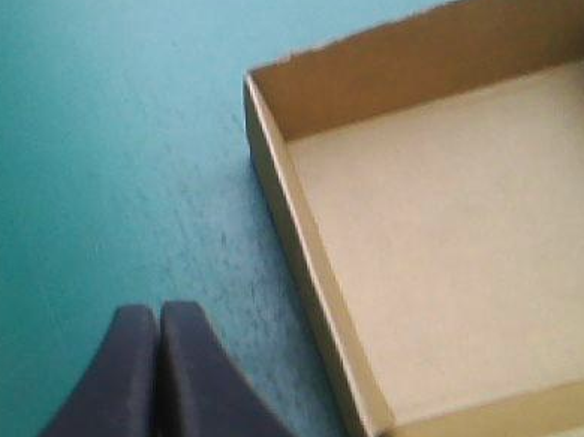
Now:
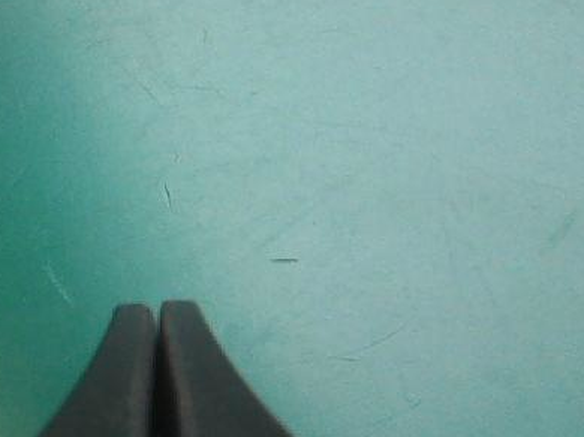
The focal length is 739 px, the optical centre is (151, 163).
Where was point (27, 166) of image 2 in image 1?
out of view
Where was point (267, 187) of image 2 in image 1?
out of view
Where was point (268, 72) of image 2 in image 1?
out of view
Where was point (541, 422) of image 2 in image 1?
out of view
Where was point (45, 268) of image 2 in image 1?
out of view
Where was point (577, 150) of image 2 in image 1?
out of view
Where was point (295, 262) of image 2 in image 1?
out of view
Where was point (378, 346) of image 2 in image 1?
out of view
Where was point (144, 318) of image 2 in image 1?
on the gripper
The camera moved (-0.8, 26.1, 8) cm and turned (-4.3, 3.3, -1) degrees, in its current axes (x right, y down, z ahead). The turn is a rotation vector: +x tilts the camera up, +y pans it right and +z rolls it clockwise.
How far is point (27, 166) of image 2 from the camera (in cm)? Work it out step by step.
Same point in image 1: out of view, so can't triangulate
Estimated depth ~ 29.4 cm
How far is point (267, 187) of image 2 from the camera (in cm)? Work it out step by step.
Same point in image 1: out of view, so can't triangulate
Estimated depth ~ 28.1 cm
